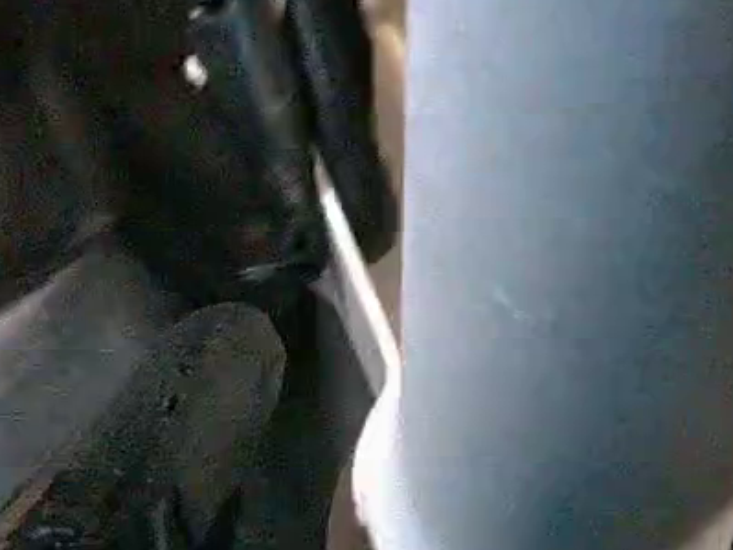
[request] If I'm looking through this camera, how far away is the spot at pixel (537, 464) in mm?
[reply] 62 millimeters
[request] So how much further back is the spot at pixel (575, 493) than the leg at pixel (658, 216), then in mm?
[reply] 20 millimeters
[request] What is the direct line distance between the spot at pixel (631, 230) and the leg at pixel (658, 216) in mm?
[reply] 2 millimeters
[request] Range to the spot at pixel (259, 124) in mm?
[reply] 194 millimeters
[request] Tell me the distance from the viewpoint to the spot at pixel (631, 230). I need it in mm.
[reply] 44 millimeters
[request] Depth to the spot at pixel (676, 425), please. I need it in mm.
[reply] 55 millimeters
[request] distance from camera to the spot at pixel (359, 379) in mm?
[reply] 161 millimeters
